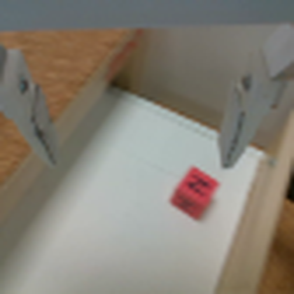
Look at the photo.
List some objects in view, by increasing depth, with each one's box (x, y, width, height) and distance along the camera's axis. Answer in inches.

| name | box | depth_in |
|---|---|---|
| wooden drawer | [0, 60, 294, 234] | 12.1 |
| red letter cube | [172, 168, 45, 52] | 14.7 |

